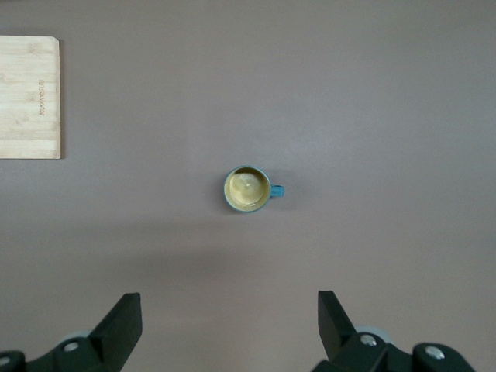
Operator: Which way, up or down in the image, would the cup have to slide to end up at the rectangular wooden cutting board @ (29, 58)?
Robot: up
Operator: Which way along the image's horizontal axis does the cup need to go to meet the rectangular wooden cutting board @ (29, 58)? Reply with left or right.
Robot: left
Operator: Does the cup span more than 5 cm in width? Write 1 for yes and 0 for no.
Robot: 1
